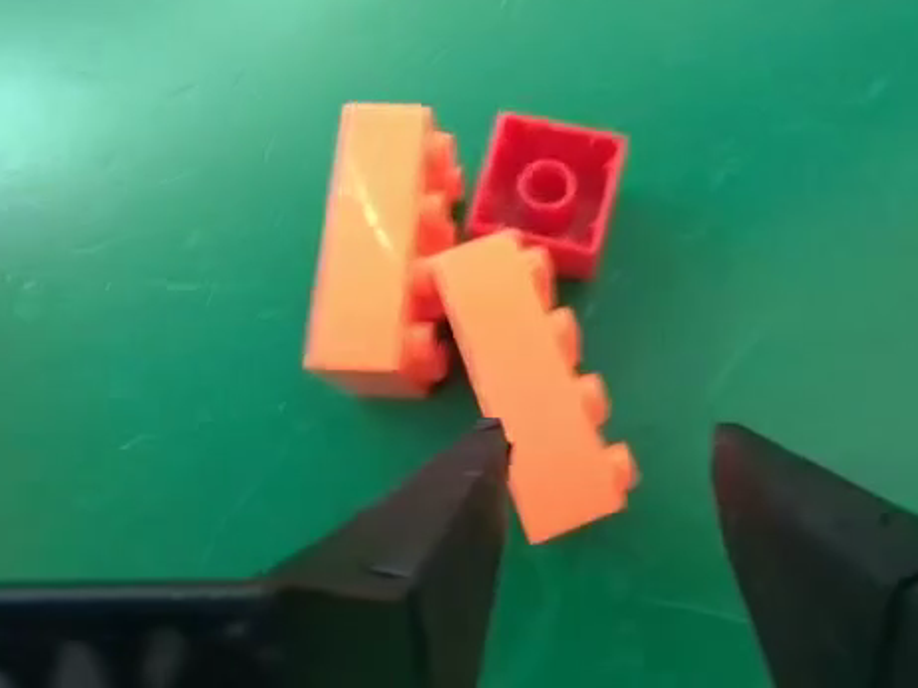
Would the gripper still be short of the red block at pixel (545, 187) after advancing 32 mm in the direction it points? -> Yes
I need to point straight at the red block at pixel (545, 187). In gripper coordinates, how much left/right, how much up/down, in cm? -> It's 1.3 cm to the left and 3.5 cm up.
